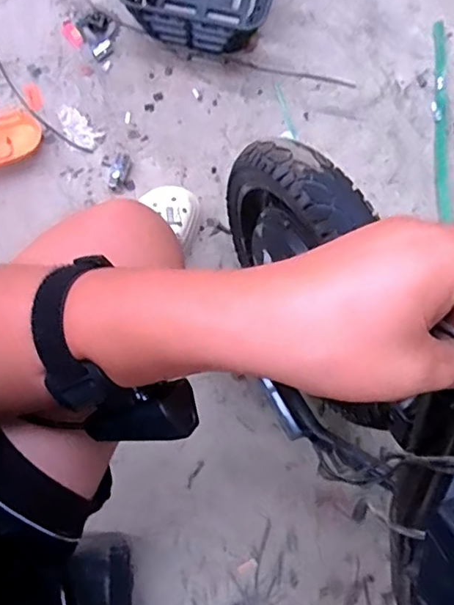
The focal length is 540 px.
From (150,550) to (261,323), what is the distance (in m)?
0.733

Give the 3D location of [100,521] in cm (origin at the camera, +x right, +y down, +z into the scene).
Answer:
(-20.3, 35.1, 84.6)

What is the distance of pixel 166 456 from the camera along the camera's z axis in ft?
2.852

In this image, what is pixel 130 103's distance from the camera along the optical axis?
102.1 cm

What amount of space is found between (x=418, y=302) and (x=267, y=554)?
0.749m

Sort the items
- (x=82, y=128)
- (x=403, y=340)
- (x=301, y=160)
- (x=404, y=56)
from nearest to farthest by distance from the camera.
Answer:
(x=403, y=340) < (x=301, y=160) < (x=82, y=128) < (x=404, y=56)

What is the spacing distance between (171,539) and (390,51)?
99.4cm

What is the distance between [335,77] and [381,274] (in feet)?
3.162

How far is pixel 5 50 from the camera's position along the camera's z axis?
101.9cm

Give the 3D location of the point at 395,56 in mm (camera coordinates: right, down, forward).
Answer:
(326, -480, 1104)

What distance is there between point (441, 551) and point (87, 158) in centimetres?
92.1

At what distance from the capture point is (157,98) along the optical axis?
1.031m

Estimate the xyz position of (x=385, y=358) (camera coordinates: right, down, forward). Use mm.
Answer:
(65, 23, 232)

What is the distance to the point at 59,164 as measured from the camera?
3.220ft

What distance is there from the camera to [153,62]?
1.046 metres

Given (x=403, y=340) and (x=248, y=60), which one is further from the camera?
(x=248, y=60)

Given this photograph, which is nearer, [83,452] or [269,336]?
[269,336]

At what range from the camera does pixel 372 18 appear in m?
1.131

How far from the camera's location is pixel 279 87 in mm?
1060

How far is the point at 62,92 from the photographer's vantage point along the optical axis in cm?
101.5

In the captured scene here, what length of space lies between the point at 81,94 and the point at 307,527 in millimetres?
869

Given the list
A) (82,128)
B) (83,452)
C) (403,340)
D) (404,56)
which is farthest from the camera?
(404,56)

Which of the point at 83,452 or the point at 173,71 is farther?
the point at 173,71
